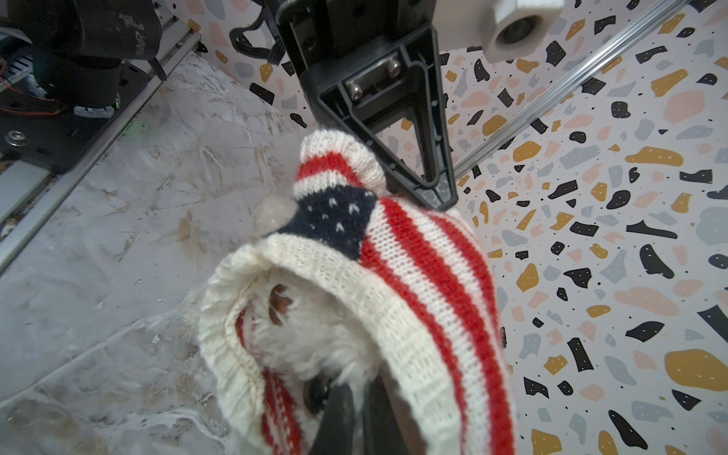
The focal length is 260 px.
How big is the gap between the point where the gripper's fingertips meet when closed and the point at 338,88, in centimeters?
11.1

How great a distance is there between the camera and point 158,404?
21.6 cm

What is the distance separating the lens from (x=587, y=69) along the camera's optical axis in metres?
0.627

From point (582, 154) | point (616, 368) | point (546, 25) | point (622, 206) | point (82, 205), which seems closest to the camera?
point (546, 25)

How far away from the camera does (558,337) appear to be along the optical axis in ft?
1.691

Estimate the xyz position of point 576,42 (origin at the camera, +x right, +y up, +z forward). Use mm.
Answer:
(519, 405, 607)

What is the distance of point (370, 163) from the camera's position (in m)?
0.112

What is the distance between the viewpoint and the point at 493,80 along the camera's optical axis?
652 millimetres

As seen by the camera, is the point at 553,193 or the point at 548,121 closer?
the point at 553,193

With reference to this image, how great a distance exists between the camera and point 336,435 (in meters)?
0.061

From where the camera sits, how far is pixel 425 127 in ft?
0.422

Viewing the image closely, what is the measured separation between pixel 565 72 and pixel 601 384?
66.4 centimetres

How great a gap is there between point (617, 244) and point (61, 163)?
2.750ft

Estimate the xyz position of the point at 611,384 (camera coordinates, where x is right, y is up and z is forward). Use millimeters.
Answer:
(440, -259, 442)

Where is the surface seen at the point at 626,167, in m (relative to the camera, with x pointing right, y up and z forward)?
(0.555, 0.111, 0.527)

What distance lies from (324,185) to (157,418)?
0.831 ft

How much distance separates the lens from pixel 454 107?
2.269ft

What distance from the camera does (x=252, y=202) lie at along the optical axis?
0.393 m

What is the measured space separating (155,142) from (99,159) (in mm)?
68

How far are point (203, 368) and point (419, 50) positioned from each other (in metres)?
0.303

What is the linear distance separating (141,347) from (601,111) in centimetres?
91.3

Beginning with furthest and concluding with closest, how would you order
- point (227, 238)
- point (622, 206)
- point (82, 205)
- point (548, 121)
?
1. point (548, 121)
2. point (622, 206)
3. point (227, 238)
4. point (82, 205)

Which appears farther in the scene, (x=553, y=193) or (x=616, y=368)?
(x=553, y=193)

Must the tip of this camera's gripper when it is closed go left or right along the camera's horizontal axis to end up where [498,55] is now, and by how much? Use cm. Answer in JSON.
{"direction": "right", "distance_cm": 8.5}

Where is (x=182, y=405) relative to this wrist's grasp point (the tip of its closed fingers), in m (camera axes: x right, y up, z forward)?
(-0.154, -0.100, 0.132)

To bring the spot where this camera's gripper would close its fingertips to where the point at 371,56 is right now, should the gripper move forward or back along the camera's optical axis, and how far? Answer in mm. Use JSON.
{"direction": "forward", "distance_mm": 23}
